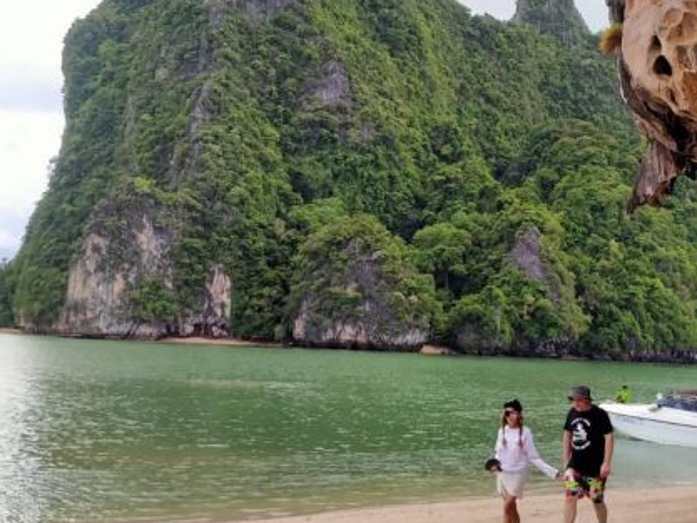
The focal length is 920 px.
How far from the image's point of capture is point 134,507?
16122 millimetres

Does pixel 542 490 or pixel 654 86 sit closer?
pixel 654 86

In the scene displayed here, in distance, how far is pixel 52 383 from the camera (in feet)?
136

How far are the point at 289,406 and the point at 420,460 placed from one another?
1220 cm

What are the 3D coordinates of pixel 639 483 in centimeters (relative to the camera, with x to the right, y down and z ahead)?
(637, 486, 1987)

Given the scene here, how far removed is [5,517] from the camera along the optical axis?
15375 millimetres

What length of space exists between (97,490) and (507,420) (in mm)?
10988

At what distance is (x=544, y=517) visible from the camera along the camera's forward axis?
12.8 m

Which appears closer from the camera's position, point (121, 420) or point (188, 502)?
point (188, 502)

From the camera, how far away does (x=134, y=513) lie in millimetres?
15564

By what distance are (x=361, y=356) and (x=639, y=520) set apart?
2558 inches

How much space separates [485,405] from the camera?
36866 millimetres

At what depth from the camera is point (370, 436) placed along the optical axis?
25998 mm

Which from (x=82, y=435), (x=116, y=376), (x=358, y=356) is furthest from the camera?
(x=358, y=356)

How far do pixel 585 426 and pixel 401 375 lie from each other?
4518cm

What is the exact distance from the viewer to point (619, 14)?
38.9 feet

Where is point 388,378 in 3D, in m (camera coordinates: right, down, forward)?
(2.28, 6.26, 50.27)

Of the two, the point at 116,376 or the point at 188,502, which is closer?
the point at 188,502

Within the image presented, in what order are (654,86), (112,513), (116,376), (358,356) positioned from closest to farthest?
1. (654,86)
2. (112,513)
3. (116,376)
4. (358,356)

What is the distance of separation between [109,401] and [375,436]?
12.3 meters

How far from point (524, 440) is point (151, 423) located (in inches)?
804

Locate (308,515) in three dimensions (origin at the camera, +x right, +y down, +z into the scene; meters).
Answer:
(-0.57, 3.95, 14.98)

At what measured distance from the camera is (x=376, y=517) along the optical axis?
14.2 metres
